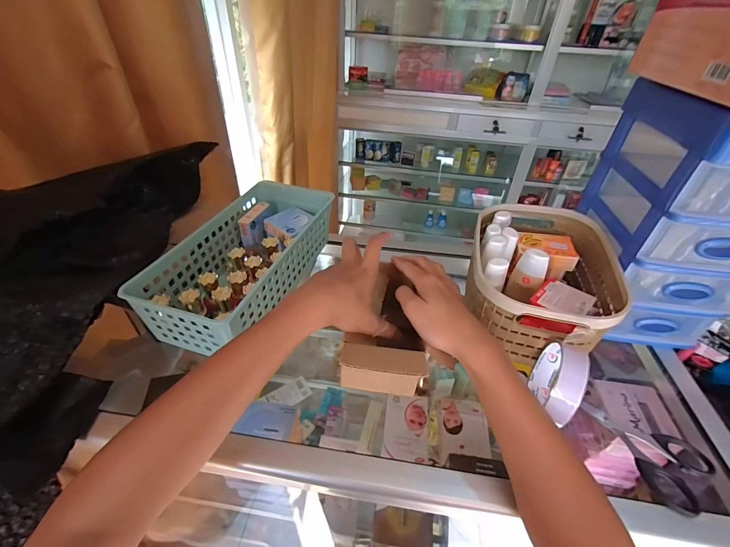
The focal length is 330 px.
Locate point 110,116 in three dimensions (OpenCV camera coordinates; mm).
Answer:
(-413, -255, 543)

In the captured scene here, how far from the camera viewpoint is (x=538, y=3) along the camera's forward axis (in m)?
1.70

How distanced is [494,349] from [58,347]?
0.44 metres

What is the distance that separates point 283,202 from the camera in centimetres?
55.8

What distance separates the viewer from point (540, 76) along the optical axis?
4.791 feet

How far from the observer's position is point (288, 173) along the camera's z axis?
3.859 ft

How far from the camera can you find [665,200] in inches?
13.24

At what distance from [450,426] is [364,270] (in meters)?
0.34

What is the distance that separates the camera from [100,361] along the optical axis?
0.63 m

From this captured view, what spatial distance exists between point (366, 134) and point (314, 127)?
0.56 m

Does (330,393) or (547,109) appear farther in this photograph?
(547,109)

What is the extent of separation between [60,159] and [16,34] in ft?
0.58

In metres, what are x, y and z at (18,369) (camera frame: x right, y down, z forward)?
(-0.340, 0.094, 0.328)

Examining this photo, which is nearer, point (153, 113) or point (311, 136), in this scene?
point (153, 113)

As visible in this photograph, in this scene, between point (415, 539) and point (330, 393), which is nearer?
point (415, 539)

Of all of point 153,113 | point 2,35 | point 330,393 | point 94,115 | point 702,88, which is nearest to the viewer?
point 702,88

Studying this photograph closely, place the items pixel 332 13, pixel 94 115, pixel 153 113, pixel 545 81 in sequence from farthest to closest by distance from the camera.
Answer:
pixel 545 81
pixel 332 13
pixel 153 113
pixel 94 115

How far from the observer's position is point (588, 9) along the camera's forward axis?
145.5cm

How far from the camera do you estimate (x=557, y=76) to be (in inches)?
65.44

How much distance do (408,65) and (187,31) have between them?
1.41 metres

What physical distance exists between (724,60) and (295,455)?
59.8 cm

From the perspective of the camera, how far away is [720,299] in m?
0.38

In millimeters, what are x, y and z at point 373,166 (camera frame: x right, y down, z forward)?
(49, -598, 1866)
